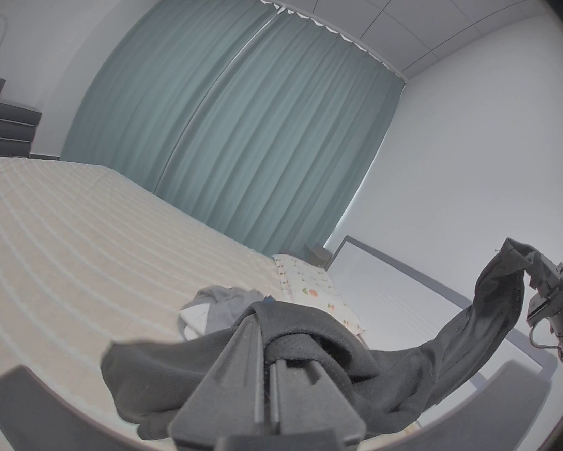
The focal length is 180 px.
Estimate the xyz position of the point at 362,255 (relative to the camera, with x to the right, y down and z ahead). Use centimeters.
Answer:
(54.8, 19.8, 113.4)

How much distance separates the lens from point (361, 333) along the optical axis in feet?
2.59

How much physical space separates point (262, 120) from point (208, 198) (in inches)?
34.56

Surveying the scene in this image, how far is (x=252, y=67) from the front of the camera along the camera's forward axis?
1347 millimetres

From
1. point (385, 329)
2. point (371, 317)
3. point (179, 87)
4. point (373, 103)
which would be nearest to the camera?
point (385, 329)

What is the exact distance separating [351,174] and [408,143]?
61.3 centimetres

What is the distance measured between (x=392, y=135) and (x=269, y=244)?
1.64m

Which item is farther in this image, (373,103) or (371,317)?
(373,103)

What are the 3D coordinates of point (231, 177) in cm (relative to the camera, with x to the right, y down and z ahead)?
(-44.3, -43.4, 152.6)

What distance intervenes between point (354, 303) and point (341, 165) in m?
1.26

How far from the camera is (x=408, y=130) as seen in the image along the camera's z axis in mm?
1281

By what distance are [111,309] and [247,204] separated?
137.7cm

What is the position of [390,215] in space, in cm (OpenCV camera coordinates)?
(73.8, -6.6, 110.0)

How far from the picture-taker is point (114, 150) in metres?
1.29

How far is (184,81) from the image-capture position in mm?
1279

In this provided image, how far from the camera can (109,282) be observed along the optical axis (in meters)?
0.32

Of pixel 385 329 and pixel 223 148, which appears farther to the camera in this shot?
pixel 223 148

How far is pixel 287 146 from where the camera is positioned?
1541 mm

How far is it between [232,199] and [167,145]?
836 millimetres

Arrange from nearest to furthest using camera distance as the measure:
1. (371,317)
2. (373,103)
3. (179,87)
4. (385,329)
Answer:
(385,329) < (371,317) < (179,87) < (373,103)

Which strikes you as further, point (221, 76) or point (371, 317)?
point (221, 76)

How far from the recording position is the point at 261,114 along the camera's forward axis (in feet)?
4.77

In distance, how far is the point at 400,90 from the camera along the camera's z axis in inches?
61.78
